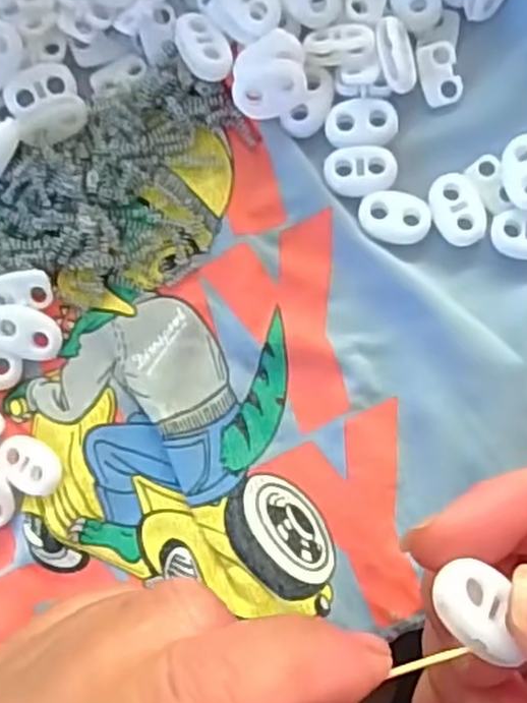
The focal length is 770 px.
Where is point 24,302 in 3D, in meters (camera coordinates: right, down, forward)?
(-0.074, -0.014, 0.251)

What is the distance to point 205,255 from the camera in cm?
25.4

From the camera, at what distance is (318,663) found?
0.111 metres

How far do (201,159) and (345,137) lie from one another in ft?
0.150

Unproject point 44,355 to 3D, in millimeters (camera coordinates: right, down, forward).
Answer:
(-68, 2, 251)

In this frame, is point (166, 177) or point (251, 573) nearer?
point (251, 573)

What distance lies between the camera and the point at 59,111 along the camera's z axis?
25.9 centimetres

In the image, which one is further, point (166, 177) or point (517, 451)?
point (166, 177)

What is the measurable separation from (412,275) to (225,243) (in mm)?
59

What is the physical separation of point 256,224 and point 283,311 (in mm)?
29

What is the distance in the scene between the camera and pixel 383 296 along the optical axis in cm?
24.2

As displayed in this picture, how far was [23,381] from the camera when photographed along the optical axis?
254 mm

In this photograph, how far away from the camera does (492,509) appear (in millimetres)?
138

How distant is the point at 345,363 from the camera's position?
24.0 cm

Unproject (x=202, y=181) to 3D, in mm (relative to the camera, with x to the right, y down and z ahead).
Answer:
(-19, -53, 257)

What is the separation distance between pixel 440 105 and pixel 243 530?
147mm

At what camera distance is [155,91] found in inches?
10.17

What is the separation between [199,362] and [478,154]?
0.109 metres

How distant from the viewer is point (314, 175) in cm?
25.1

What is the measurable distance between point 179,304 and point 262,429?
0.048m

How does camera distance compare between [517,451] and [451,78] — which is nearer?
[517,451]
